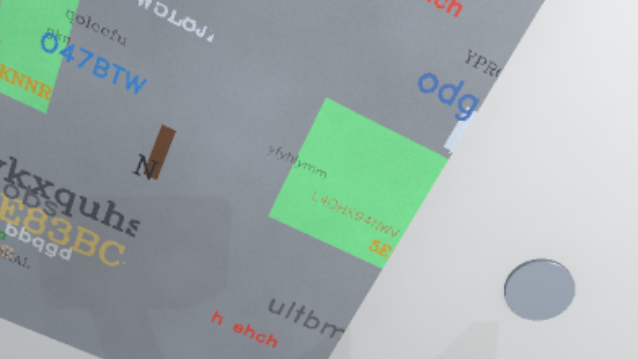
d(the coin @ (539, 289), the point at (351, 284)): 5.8 cm
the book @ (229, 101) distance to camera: 14.0 cm
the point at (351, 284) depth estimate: 15.7 cm
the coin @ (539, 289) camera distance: 15.6 cm
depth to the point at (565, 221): 14.8 cm
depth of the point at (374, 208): 14.5 cm
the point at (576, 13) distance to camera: 12.4 cm
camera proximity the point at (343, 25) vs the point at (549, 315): the point at (343, 25)
